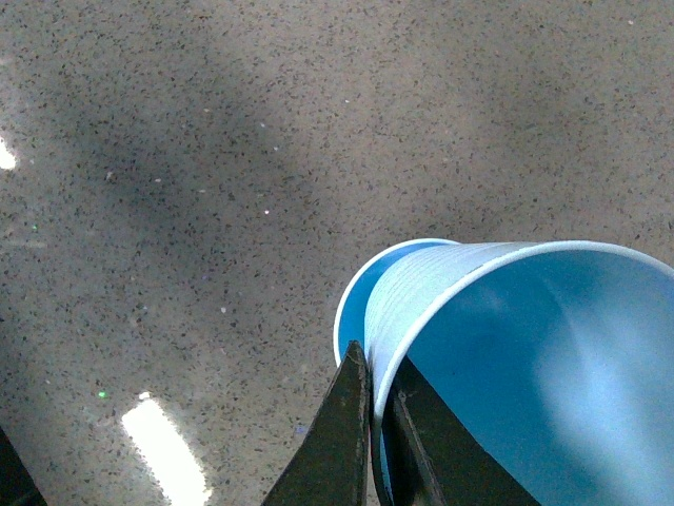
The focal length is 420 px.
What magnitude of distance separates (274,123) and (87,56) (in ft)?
0.374

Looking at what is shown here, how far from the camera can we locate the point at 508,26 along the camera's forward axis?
26.1 centimetres

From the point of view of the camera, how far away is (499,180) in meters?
0.252

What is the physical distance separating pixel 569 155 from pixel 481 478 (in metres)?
0.249

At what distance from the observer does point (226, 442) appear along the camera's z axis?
0.752ft

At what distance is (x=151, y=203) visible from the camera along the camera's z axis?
0.776ft

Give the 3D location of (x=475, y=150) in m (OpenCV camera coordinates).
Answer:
(0.083, -0.065, 0.253)

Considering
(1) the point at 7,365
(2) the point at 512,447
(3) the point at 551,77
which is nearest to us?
(2) the point at 512,447

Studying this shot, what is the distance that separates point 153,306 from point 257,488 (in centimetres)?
11.6

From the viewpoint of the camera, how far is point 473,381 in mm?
153

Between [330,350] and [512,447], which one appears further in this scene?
[330,350]

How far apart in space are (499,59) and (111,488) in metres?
0.334

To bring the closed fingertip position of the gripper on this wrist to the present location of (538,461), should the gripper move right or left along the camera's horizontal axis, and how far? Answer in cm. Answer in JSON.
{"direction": "right", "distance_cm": 5.3}

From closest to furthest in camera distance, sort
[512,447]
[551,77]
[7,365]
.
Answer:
[512,447]
[7,365]
[551,77]

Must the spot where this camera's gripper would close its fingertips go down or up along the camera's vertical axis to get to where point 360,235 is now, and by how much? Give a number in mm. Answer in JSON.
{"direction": "up", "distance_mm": 35}

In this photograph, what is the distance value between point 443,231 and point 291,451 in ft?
0.500

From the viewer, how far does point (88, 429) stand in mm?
224

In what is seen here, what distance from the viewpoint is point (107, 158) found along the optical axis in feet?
0.777

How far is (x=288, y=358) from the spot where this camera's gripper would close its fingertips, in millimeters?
144

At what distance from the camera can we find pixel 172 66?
244mm

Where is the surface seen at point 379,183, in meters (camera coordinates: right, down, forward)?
(0.025, -0.044, 0.247)

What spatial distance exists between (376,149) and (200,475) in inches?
8.23

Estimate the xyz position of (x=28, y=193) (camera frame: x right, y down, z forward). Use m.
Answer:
(-0.172, -0.036, 0.232)

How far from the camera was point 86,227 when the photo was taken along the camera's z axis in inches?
9.16

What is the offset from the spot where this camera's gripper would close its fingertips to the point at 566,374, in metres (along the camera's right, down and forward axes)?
(0.065, 0.015, 0.033)

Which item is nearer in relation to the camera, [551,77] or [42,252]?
[42,252]

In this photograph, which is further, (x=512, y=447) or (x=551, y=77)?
(x=551, y=77)
